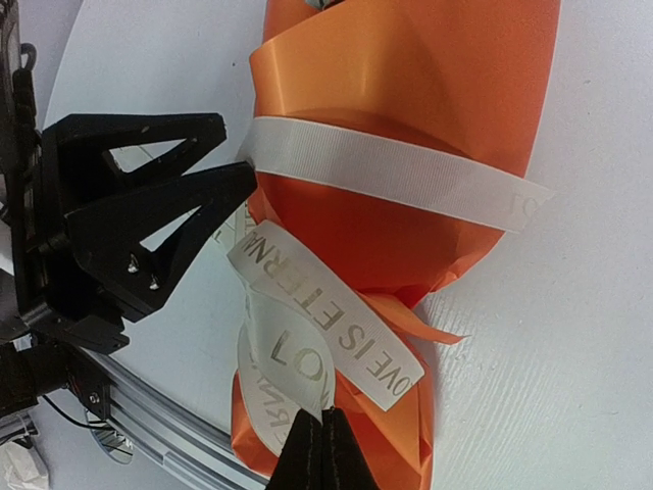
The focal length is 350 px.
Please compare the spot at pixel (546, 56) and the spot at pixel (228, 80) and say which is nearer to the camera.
the spot at pixel (546, 56)

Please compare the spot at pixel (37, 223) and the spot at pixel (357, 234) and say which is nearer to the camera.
the spot at pixel (37, 223)

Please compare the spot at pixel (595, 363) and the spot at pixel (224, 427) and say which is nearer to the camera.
the spot at pixel (595, 363)

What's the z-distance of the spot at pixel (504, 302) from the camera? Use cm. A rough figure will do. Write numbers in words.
twenty-one centimetres

